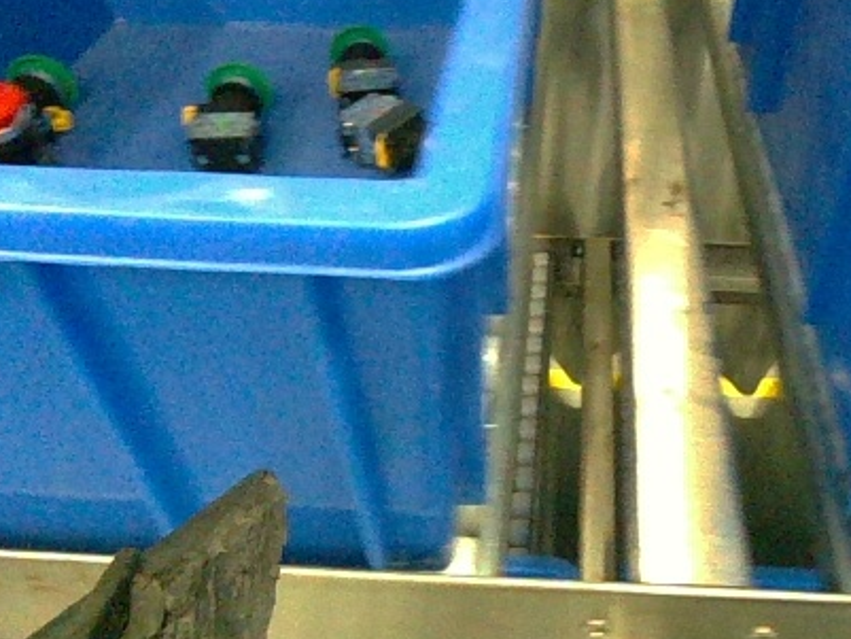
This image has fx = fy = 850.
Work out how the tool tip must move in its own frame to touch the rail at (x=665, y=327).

Right: 1.5 in, down: 4.1 in, forward: 8.6 in.

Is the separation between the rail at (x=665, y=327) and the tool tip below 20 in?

Yes.

